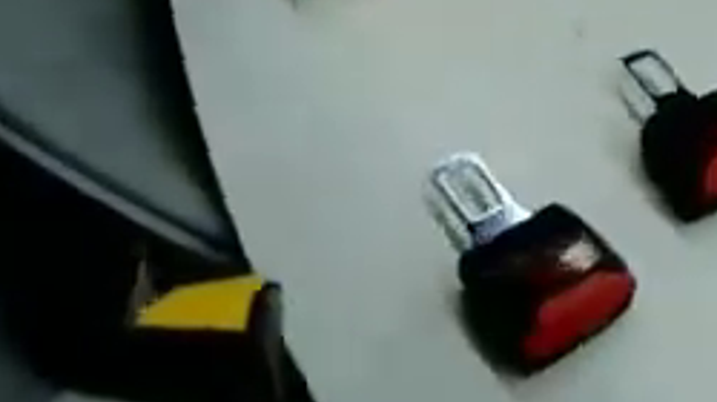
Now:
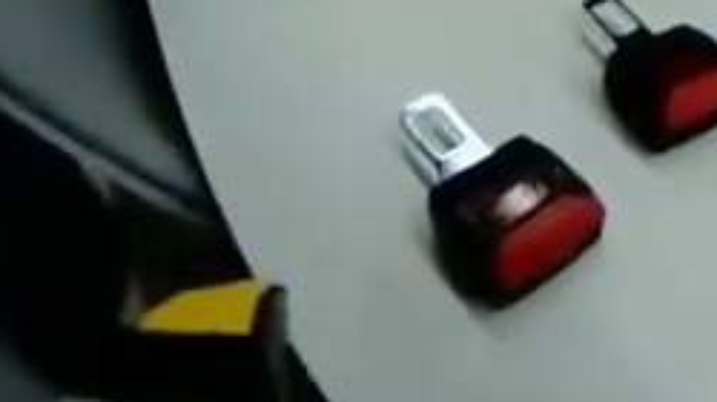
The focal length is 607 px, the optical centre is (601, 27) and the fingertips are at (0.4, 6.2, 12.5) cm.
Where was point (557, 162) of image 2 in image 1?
[590, 233]
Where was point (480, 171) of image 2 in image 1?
[513, 238]
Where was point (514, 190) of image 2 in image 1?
[547, 261]
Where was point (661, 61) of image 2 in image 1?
[699, 127]
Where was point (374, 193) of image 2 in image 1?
[405, 252]
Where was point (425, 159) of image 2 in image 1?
[458, 220]
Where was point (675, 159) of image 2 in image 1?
[709, 228]
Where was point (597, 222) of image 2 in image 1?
[628, 295]
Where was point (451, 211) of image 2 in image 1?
[482, 276]
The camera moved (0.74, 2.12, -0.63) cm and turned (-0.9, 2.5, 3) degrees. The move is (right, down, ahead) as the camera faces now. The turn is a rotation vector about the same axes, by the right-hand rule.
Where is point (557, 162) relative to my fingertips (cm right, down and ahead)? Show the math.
In image 1: (590, 233)
Lens distortion: too large to triangulate
Depth: about 21.1 cm
Right of the camera = (x - centre x) * depth / focal length = (557 - 601) * 21.1 / 607 = -1.5 cm
Down from the camera = (y - centre y) * depth / focal length = (162 - 27) * 21.1 / 607 = 4.7 cm
Offset = (right, down, depth) - fingertips = (-1.5, 4.7, 21.1) - (0.4, 6.2, 12.5) = (-1.9, -1.5, 8.6) cm
Would the fingertips close on that exact spot? no
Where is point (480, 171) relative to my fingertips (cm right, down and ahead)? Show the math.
In image 1: (513, 238)
Lens distortion: too large to triangulate
Depth: about 20.6 cm
Right of the camera = (x - centre x) * depth / focal length = (480 - 601) * 20.6 / 607 = -4.1 cm
Down from the camera = (y - centre y) * depth / focal length = (171 - 27) * 20.6 / 607 = 4.9 cm
Offset = (right, down, depth) - fingertips = (-4.1, 4.9, 20.6) - (0.4, 6.2, 12.5) = (-4.5, -1.3, 8.1) cm
Would the fingertips close on that exact spot? no
